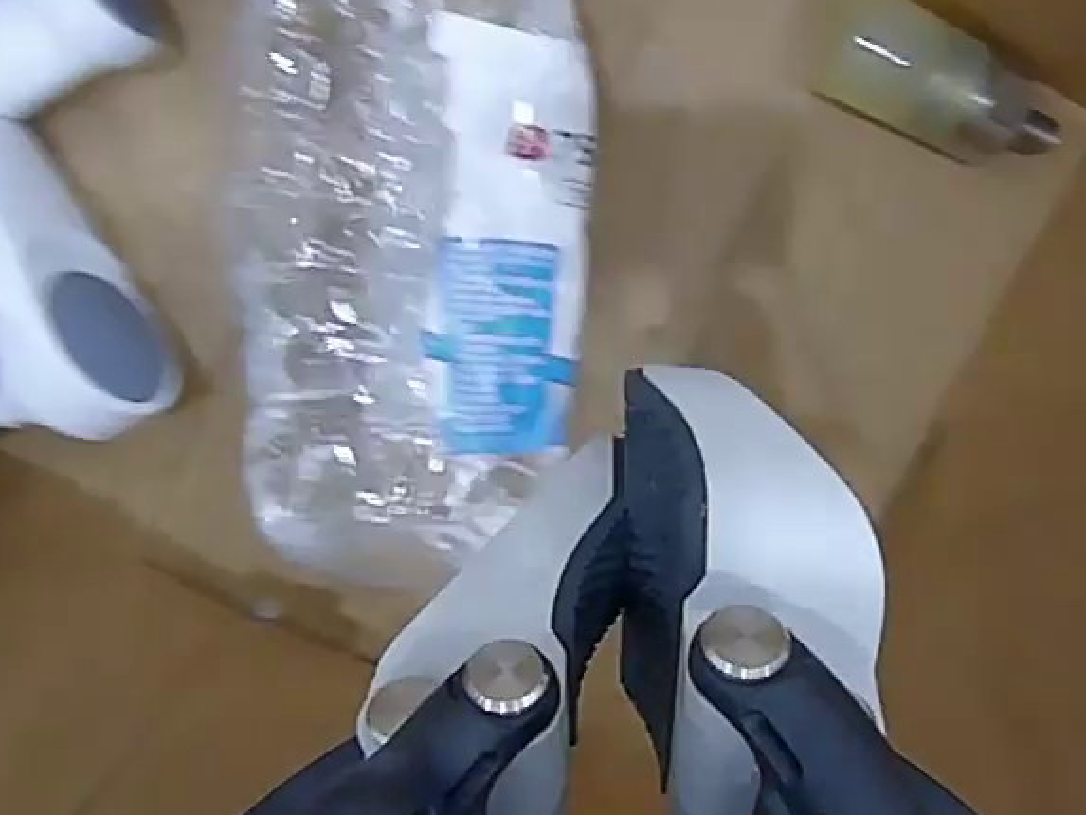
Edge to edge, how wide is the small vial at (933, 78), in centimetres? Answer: 2.7 centimetres
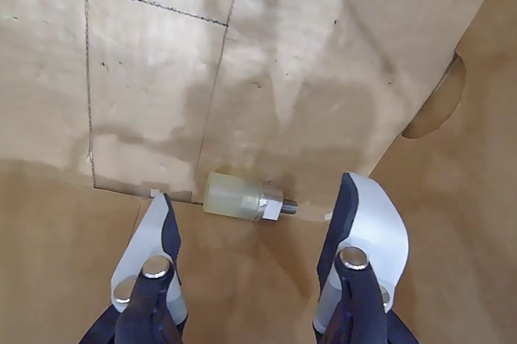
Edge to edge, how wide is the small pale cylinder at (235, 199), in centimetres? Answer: 2.4 centimetres
